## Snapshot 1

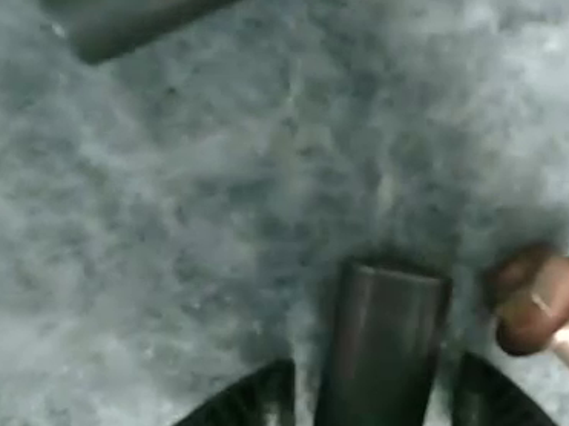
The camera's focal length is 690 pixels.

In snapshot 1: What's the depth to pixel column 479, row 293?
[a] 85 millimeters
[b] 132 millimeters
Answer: [b]
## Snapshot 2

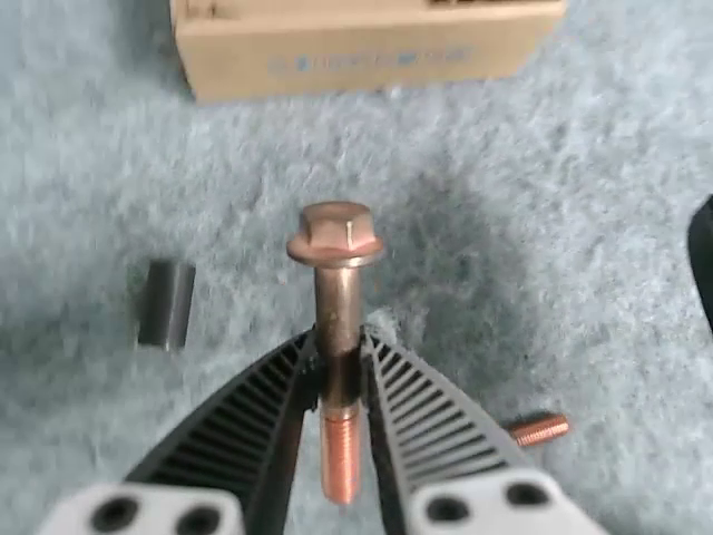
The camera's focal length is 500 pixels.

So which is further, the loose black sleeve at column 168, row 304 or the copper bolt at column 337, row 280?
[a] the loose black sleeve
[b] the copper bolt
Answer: [a]
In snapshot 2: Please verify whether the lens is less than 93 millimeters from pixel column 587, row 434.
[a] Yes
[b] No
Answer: [b]
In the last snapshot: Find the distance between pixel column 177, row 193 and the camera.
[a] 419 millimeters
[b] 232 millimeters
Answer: [b]
